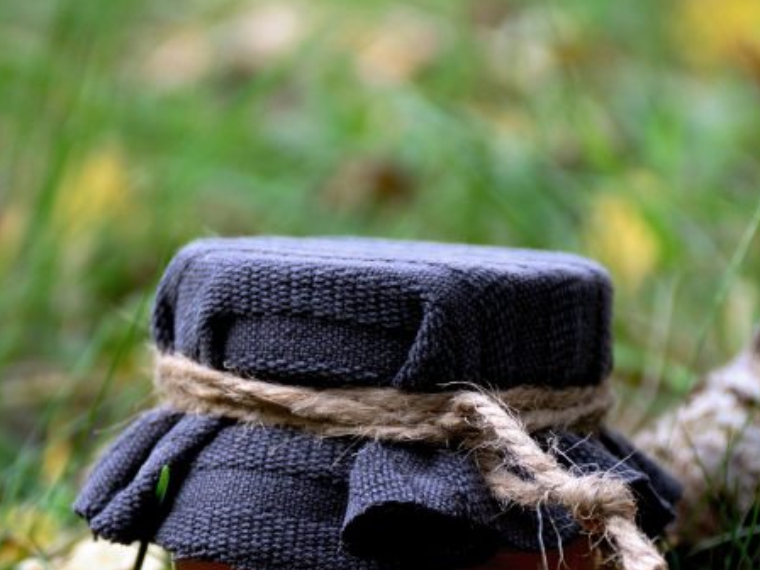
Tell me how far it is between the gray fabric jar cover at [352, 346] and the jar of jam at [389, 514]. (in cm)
~3.1 centimeters
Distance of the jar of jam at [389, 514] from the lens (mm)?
~428 millimeters
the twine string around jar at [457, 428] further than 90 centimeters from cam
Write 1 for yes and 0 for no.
0
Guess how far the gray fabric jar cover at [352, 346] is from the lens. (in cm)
~43.8 centimeters
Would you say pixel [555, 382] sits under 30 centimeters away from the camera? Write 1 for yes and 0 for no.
0
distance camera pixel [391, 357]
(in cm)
~43.8 centimeters
